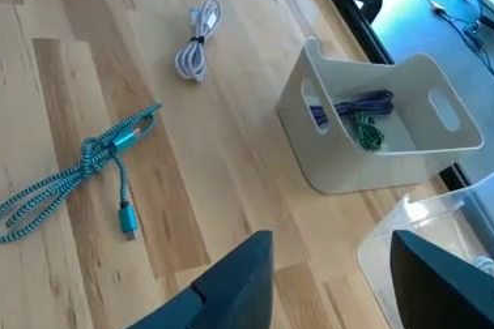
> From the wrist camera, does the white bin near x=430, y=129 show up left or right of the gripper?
right
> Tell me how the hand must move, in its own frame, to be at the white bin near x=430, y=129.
5.7 inches to the right, 2.9 inches down, 15.6 inches forward
